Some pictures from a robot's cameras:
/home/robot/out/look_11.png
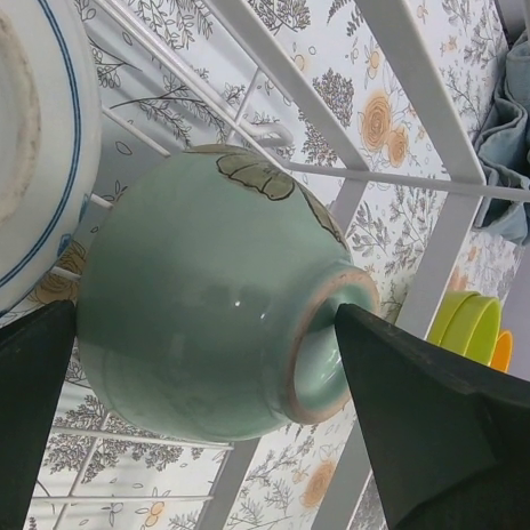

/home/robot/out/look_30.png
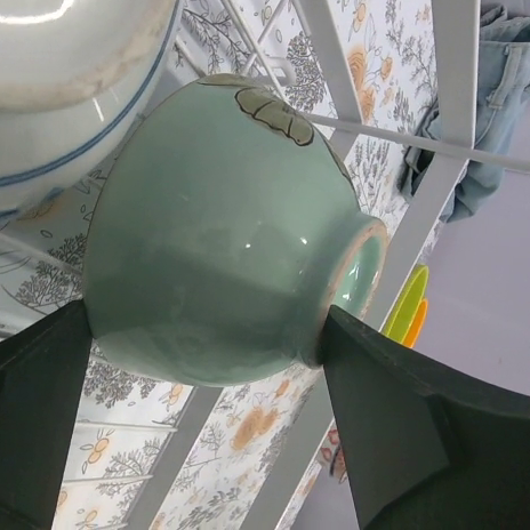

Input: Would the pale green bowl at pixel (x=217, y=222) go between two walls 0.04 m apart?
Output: no
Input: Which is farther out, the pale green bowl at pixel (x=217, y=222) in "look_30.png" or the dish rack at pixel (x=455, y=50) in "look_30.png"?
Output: dish rack
